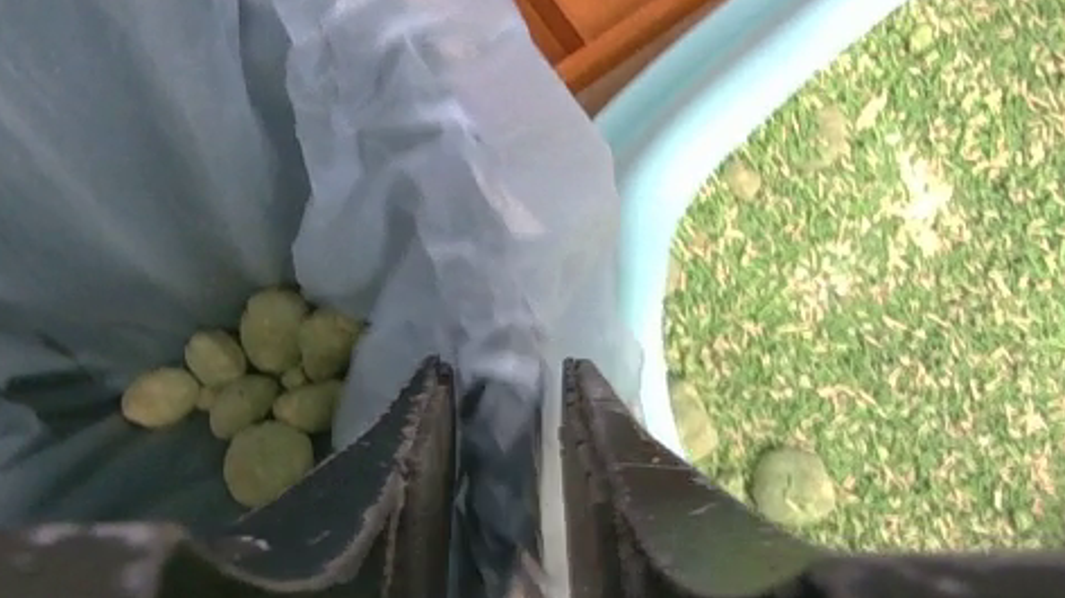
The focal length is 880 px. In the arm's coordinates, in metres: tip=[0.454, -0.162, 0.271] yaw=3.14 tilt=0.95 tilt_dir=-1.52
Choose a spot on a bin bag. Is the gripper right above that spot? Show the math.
Bin bag: pixel (111, 64)
Spot straight below the gripper: (511, 383)
Offset right in the image ≈ -0.096 m
Offset up in the image ≈ 0.071 m
Image right, in the arm's axes = (cos(yaw), sin(yaw)) = (cos(3.14), sin(3.14)) = (-1.000, 0.002)
Image up, in the arm's axes = (-sin(yaw), cos(yaw)) = (-0.002, -1.000)
Move = offset right * image right + offset up * image up = -0.096 * (-1.000, 0.002) + 0.071 * (-0.002, -1.000) = (0.096, -0.071) m
Goal = tip + move = (0.454, -0.162) + (0.096, -0.071) = (0.550, -0.233) m
Length of the move = sqrt(0.096^2 + (-0.071)^2) = 0.119 m
Lined up (within 0.02 m)? 0.119 >= 0.02, so no
